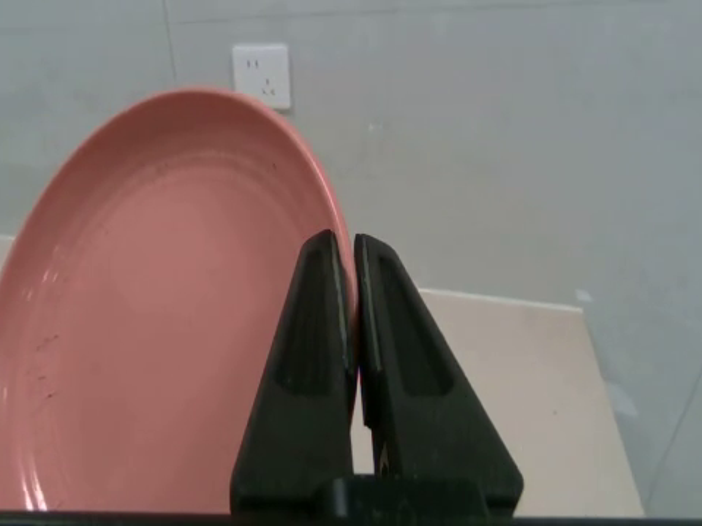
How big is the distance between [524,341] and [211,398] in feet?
1.960

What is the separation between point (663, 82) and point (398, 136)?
0.300 metres

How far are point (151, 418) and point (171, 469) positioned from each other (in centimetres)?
2.0

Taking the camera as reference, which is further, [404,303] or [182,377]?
[182,377]

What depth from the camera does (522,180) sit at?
2.122 ft

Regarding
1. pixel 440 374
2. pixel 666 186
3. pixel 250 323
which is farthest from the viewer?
pixel 666 186

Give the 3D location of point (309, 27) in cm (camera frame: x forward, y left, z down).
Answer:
(61.7, 5.5, -30.6)

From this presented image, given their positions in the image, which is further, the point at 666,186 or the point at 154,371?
the point at 666,186

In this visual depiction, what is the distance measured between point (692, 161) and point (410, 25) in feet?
1.205

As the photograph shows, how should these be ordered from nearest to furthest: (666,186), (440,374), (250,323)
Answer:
(440,374) → (250,323) → (666,186)

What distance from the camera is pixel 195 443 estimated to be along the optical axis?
0.471 ft

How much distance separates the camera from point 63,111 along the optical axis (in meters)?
0.774

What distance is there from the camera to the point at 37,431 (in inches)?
6.64

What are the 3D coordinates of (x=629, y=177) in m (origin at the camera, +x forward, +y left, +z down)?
(0.616, -0.339, -0.105)

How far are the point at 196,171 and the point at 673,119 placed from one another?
0.603 meters

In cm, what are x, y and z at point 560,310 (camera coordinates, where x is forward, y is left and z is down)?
(72.3, -30.2, 6.9)

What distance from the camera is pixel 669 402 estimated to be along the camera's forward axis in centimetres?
74.3

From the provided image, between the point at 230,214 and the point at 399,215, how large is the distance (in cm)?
57.1

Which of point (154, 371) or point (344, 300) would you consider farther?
point (154, 371)

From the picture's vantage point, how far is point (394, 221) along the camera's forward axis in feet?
2.361

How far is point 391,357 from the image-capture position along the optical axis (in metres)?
0.087

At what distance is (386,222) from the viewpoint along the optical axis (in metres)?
0.723

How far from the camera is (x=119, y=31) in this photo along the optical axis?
26.87 inches
